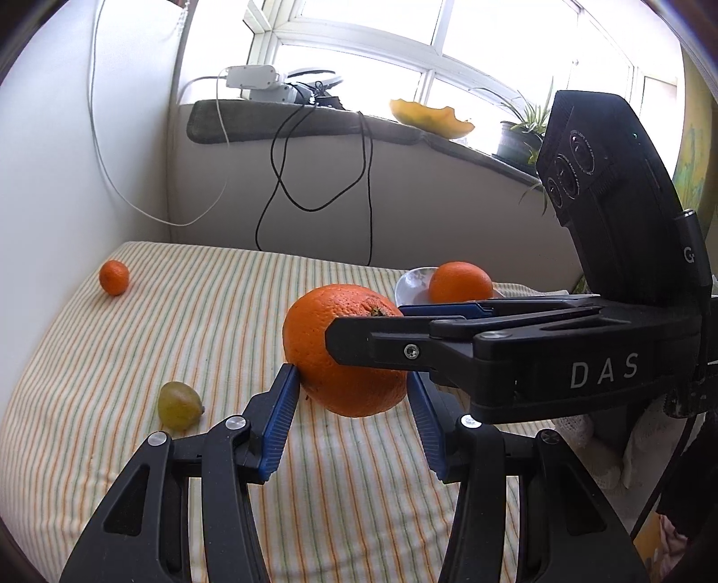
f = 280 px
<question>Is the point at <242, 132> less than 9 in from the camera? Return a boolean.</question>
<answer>False</answer>
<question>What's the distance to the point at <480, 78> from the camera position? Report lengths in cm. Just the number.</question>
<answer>86.6</answer>
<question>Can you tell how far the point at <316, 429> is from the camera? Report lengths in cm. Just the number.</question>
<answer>17.6</answer>
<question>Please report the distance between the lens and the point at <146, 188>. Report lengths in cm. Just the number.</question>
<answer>33.9</answer>
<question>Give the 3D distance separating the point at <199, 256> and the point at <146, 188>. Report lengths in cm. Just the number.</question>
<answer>21.0</answer>
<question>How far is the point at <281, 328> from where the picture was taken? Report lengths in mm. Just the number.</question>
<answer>244</answer>
